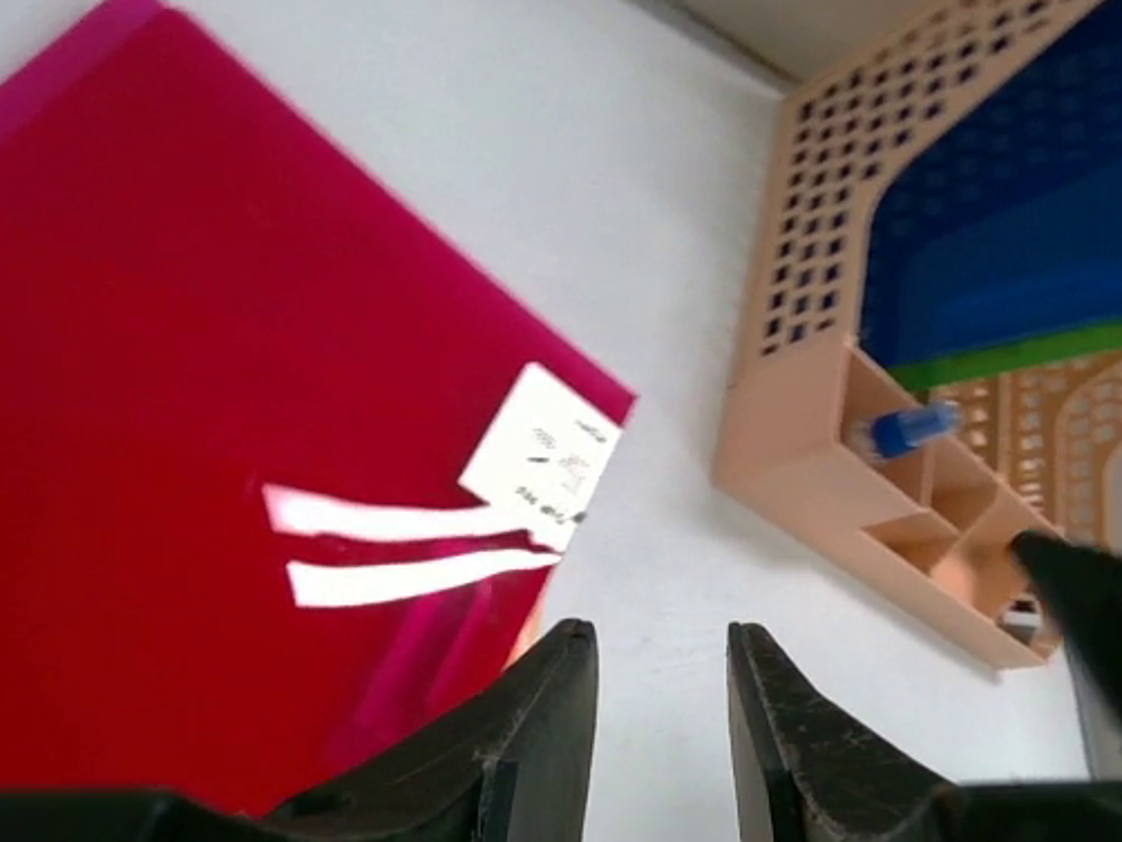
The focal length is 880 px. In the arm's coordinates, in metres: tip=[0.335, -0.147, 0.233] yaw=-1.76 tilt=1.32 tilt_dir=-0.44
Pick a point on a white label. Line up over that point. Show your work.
White label: at (542, 456)
Going straight down, the gripper lands at: (262, 737)
Error right in the image ~ 0.091 m
Error up in the image ~ 0.123 m
Image right, in the arm's axes = (cos(yaw), sin(yaw)) = (cos(-1.76), sin(-1.76)) = (-0.188, -0.982)
Image up, in the arm's axes = (-sin(yaw), cos(yaw)) = (0.982, -0.188)
Move = error right * image right + error up * image up = 0.091 * (-0.188, -0.982) + 0.123 * (0.982, -0.188) = (0.104, -0.112) m
New position = tip + move = (0.335, -0.147) + (0.104, -0.112) = (0.439, -0.259) m
Length of the move = sqrt(0.104**2 + (-0.112)**2) = 0.153 m
Lined up already (within 0.02 m)? 0.153 >= 0.02, so no
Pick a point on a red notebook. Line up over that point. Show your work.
Red notebook: at (220, 322)
Going straight down, the gripper lands at: (262, 737)
Error right in the image ~ -0.037 m
Error up in the image ~ 0.141 m
Image right, in the arm's axes = (cos(yaw), sin(yaw)) = (cos(-1.76), sin(-1.76)) = (-0.188, -0.982)
Image up, in the arm's axes = (-sin(yaw), cos(yaw)) = (0.982, -0.188)
Move = error right * image right + error up * image up = -0.037 * (-0.188, -0.982) + 0.141 * (0.982, -0.188) = (0.145, 0.010) m
New position = tip + move = (0.335, -0.147) + (0.145, 0.010) = (0.480, -0.137) m
Length of the move = sqrt(0.145**2 + 0.010**2) = 0.145 m
Lined up already (within 0.02 m)? 0.145 >= 0.02, so no
